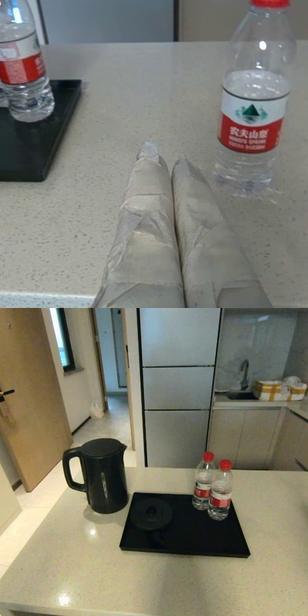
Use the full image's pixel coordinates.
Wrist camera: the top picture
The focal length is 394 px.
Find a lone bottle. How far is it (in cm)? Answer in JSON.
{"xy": [252, 93], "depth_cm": 34.0}
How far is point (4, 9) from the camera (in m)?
0.470
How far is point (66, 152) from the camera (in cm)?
49.9
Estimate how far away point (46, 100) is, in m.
0.540
